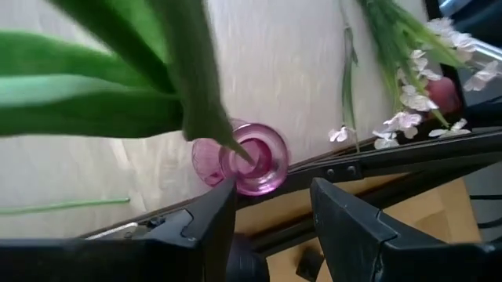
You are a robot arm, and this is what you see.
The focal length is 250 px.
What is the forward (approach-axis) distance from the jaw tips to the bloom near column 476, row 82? Approx. 19.1 cm.
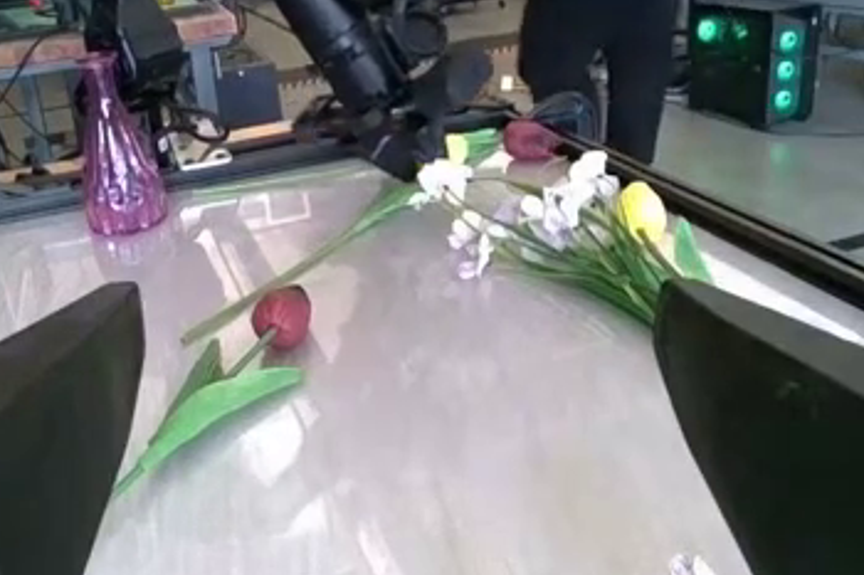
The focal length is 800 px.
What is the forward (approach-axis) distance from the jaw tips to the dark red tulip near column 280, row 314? Approx. 30.3 cm.
